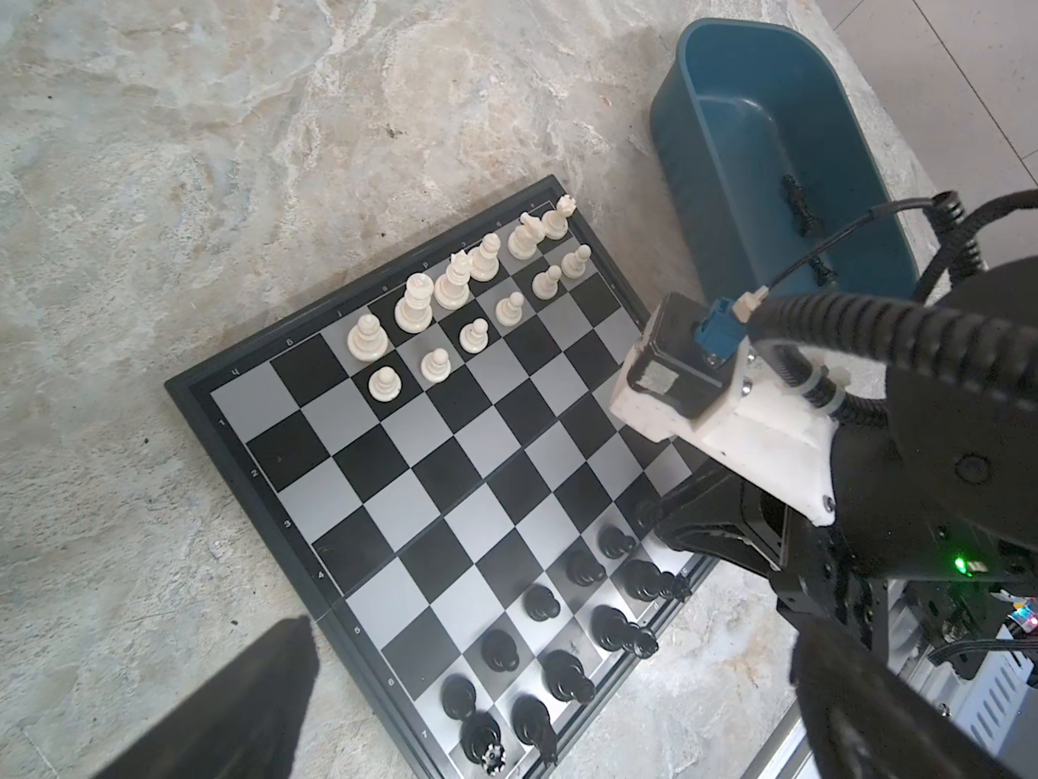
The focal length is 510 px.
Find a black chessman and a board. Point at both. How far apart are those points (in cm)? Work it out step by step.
Black chessman: at (617, 634), depth ~ 26.7 cm
Board: at (423, 503), depth ~ 26.3 cm
Offset across the image ~ 11.9 cm
Depth offset = 26.7 - 26.3 = 0.4 cm
Straight-line distance = sqrt(offset across the image**2 + depth offset**2) = sqrt(11.9**2 + 0.4**2) = 11.9 cm
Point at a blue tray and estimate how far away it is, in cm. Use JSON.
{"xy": [749, 108], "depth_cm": 47.3}
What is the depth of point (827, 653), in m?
0.084
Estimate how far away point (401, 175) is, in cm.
33.4
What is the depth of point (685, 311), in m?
0.187
